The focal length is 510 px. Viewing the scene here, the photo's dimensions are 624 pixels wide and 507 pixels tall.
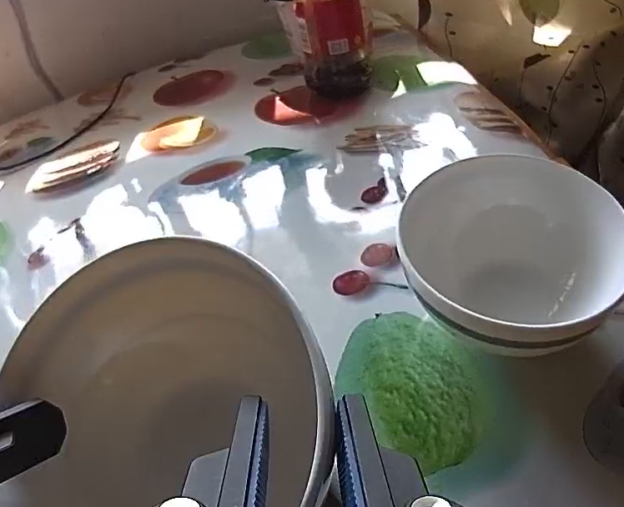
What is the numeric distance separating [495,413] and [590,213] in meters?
0.11

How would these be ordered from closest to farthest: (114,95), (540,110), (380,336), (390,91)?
(380,336), (390,91), (540,110), (114,95)

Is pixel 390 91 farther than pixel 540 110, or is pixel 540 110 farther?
pixel 540 110

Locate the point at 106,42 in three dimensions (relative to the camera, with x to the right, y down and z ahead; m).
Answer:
(-0.273, -0.286, 0.609)

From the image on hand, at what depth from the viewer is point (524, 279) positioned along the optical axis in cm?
24.6

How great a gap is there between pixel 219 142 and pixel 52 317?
30.6 cm

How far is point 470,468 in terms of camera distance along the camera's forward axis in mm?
198

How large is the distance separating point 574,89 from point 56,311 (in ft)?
1.75

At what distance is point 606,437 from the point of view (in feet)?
0.63

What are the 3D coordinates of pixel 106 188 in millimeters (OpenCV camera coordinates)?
(-175, -57, 411)

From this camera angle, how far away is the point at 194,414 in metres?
0.15

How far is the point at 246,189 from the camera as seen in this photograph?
370 mm

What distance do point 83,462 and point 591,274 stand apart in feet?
0.73

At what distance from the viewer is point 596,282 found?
0.678ft

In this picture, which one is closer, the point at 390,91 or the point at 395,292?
the point at 395,292

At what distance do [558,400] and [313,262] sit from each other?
0.16 m

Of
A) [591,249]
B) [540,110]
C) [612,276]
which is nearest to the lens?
[612,276]

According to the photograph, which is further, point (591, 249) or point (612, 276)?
point (591, 249)

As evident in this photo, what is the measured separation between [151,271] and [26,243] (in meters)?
0.29

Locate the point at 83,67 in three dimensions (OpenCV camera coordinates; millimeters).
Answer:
(-310, -259, 622)

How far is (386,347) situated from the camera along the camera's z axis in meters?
0.25

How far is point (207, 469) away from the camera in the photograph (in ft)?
0.29

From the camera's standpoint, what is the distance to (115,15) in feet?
1.94
